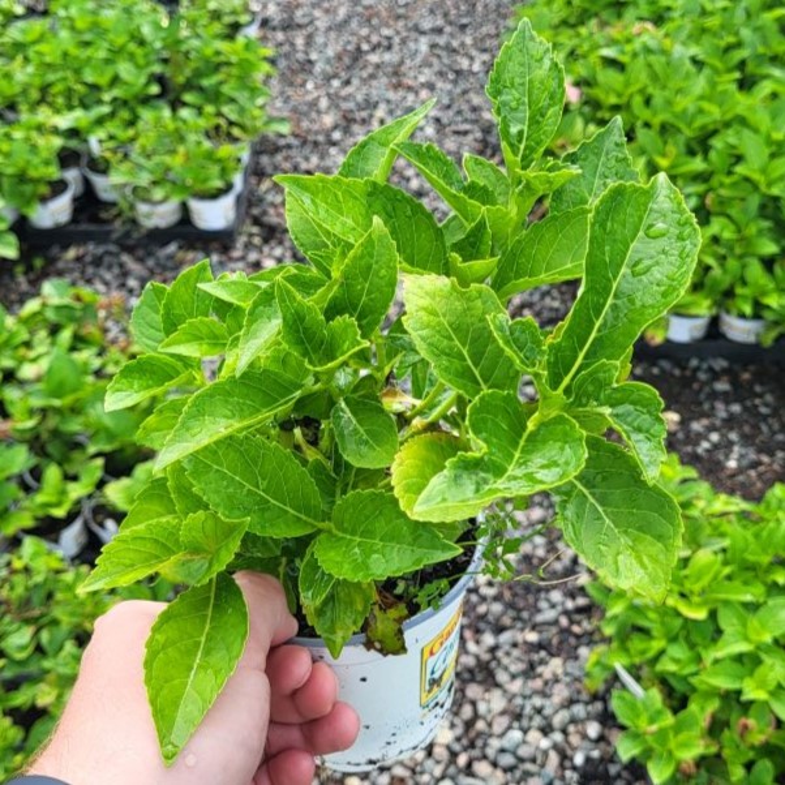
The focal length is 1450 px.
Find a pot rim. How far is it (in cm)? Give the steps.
Position in the image: (421, 614)
Opposite edges: (296, 643), (481, 562)
Size in the image = √((481 - 296)² + (643 - 562)²) = 202 px
True size ≈ 10.5 cm
Distance from the camera = focal length · true size / size in the image = 1450 · 10.5 / 202 = 75.4 cm
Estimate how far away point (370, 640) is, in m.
0.732
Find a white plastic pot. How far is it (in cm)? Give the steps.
Position in the image: (398, 683)
Opposite edges: (340, 770), (481, 556)
Size in the image = √((481 - 340)² + (770 - 556)²) = 256 px
True size ≈ 14.5 cm
Distance from the camera = focal length · true size / size in the image = 1450 · 14.5 / 256 = 82.1 cm
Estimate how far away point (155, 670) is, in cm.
63.6
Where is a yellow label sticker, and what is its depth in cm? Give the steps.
Position in the image: (440, 660)
Opposite edges: (423, 707), (460, 604)
Size in the image = √((460 - 423)² + (707 - 604)²) = 109 px
True size ≈ 6.3 cm
Distance from the camera = focal length · true size / size in the image = 1450 · 6.3 / 109 = 83.8 cm
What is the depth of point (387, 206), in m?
0.644
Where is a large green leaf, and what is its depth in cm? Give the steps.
Position in the image: (626, 274)
Opposite edges: (563, 389), (673, 188)
Size in the image = √((673 - 563)² + (389 - 188)²) = 229 px
True size ≈ 9.5 cm
Distance from the camera = focal length · true size / size in the image = 1450 · 9.5 / 229 = 60.2 cm
